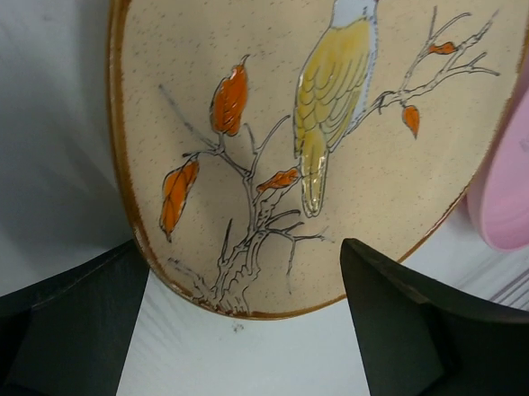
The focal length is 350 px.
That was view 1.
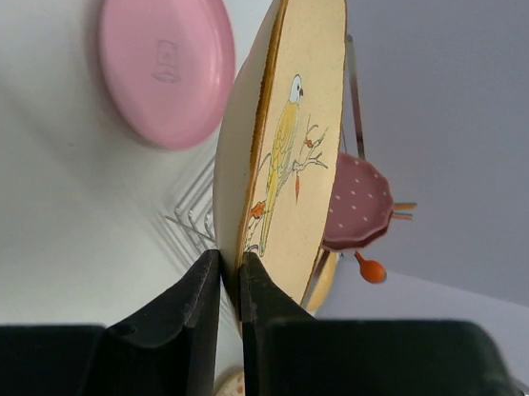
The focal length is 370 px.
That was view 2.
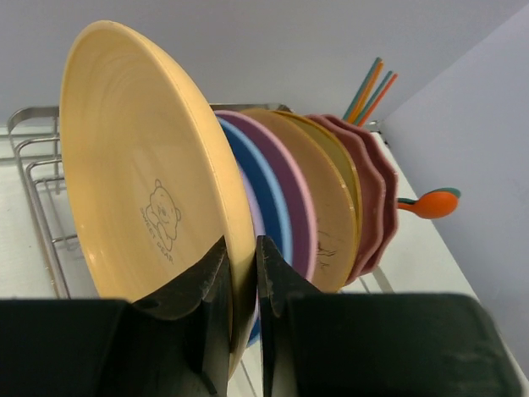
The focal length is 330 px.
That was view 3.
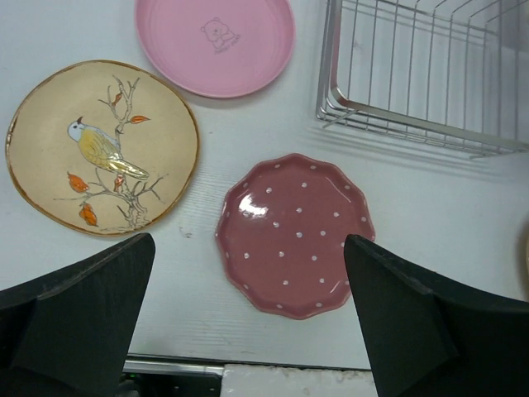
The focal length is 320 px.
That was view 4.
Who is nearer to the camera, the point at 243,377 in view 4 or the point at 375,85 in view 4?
The point at 243,377 in view 4.

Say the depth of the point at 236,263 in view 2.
~5.0 in.

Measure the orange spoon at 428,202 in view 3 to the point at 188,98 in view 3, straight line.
~12.5 in.

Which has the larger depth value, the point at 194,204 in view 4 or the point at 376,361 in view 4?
The point at 194,204 in view 4.

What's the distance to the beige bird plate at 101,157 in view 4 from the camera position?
~14.4 in.

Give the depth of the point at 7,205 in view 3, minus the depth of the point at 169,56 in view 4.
-3.8 in.

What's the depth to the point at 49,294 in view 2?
~13.1 in.

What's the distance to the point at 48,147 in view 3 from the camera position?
~13.5 in.

